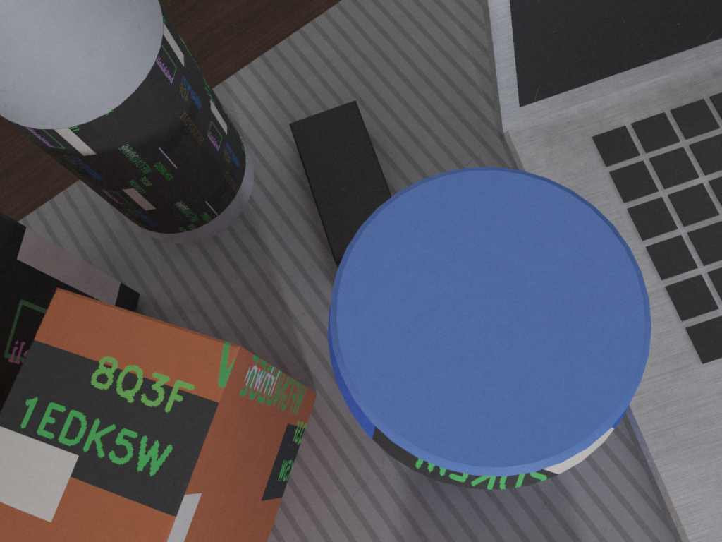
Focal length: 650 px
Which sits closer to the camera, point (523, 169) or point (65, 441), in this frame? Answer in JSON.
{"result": "point (65, 441)"}
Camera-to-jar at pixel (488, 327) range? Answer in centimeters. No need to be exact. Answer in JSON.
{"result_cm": 16}
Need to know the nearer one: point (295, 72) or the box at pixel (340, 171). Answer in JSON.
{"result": "box at pixel (340, 171)"}
